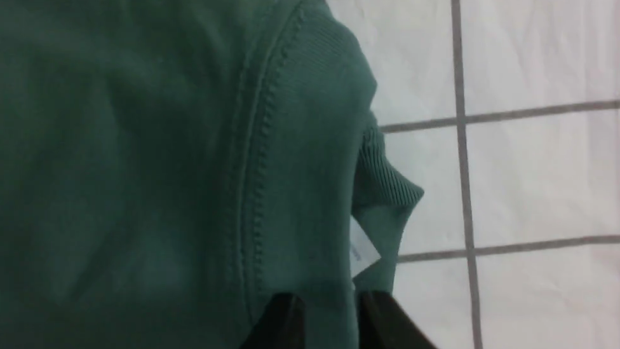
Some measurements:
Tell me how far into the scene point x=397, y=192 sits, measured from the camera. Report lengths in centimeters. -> Roughly 17.0 centimeters from the viewpoint.
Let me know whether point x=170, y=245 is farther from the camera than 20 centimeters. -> Nope.
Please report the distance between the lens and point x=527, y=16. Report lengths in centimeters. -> That's 16.4 centimeters.
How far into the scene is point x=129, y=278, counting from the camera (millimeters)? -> 146 millimeters.
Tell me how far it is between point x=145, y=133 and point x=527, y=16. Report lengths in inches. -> Roughly 4.3 inches in a straight line.
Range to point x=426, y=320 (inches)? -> The camera is 7.0 inches from point x=426, y=320.
